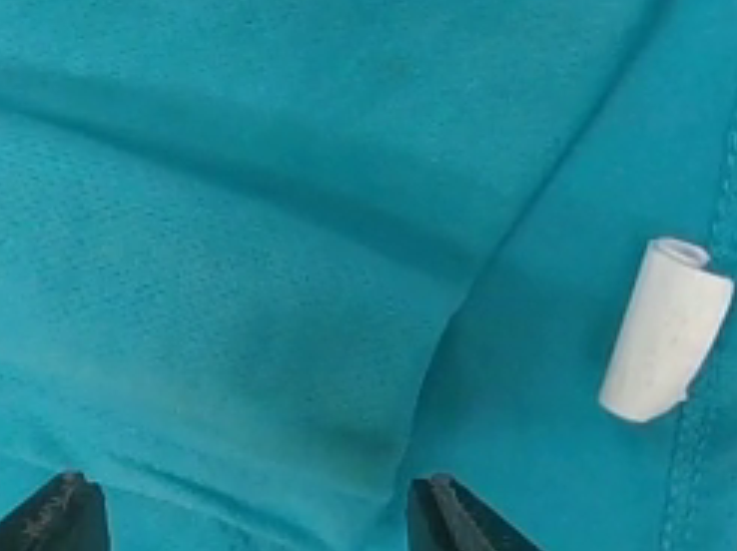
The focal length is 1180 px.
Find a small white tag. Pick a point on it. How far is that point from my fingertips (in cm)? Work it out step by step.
Where the fingertips would meet: pixel (252, 502), depth ~ 14.9 cm
Small white tag: pixel (663, 327), depth ~ 17.7 cm
Forward = object depth - fingertip depth = 17.7 - 14.9 = 2.8 cm
Right of the fingertips ~ 6.1 cm
Down from the fingertips ~ -2.3 cm
Straight-line distance = sqrt(forward**2 + right**2 + down**2) = sqrt(2.8**2 + 6.1**2 + (-2.3)**2) = 7.1 cm
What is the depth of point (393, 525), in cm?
20.4
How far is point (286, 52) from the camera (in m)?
0.179
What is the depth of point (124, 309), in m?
0.189
